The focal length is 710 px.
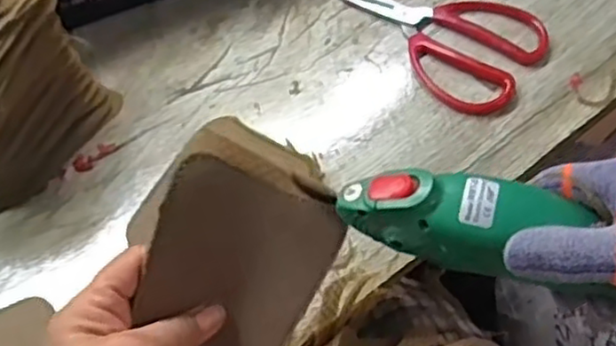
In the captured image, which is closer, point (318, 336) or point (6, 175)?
point (318, 336)

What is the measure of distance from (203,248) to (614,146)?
0.994 m

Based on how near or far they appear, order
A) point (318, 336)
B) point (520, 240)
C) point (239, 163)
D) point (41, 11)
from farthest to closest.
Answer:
point (41, 11), point (318, 336), point (239, 163), point (520, 240)

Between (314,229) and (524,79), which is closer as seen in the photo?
(314,229)

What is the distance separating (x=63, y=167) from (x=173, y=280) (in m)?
0.234

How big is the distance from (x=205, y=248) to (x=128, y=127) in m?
0.240

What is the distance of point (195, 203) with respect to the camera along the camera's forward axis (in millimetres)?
356

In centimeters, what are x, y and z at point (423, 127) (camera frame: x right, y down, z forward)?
(8.8, -3.5, 53.6)

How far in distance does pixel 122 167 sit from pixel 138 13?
16.2 centimetres

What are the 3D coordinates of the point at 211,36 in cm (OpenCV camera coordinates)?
(-7.8, -11.3, 61.5)

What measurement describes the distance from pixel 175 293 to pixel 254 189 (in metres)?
0.066

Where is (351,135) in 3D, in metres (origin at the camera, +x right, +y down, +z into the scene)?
(0.033, -0.028, 0.539)

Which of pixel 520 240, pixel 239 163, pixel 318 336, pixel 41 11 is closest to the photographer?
pixel 520 240

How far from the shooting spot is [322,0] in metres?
0.624

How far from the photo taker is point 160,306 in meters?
0.364

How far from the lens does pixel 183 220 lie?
0.357 metres

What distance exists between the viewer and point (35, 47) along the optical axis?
0.518 m

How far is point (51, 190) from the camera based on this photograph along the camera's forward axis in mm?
545

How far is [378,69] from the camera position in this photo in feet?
1.873

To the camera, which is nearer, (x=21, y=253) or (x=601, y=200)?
(x=601, y=200)

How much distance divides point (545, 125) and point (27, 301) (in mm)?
382

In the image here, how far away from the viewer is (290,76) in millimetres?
580

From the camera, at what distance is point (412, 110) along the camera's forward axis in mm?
545
